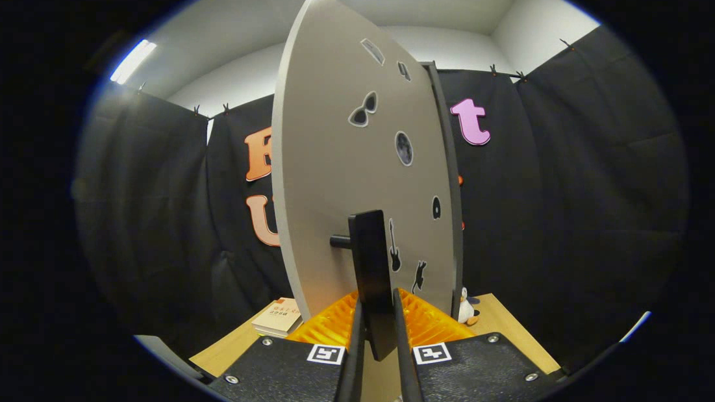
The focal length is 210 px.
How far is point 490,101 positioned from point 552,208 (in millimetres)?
679

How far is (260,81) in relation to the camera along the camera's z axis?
1.069 m

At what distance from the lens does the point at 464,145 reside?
836 mm

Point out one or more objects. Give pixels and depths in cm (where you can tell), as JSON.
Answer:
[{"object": "black cloth wall", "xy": [578, 186]}, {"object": "light wooden desk", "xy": [512, 329], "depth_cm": 41.8}, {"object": "tall grey cabinet door", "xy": [331, 175]}, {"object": "small penguin toy", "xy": [465, 307], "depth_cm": 57.0}, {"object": "flat black bar handle", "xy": [373, 271]}]

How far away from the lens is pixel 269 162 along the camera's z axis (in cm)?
95.0

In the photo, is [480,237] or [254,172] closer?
[480,237]

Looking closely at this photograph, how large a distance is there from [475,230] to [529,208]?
1.002 feet

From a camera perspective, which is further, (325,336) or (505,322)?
(505,322)

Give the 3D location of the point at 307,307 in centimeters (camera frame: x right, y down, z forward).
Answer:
(-3.6, 8.1, 12.4)

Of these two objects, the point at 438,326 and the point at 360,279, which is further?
the point at 360,279

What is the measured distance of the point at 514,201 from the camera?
0.774 metres

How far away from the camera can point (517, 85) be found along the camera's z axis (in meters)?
0.736

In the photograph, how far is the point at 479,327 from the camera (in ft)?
1.660

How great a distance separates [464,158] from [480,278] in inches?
25.55

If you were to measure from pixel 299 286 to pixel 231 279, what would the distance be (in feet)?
3.731

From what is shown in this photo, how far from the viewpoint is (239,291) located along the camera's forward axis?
947mm

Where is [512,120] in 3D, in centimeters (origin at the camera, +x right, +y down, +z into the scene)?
(73.4, -45.8, 76.1)

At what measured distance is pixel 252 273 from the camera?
0.986 meters
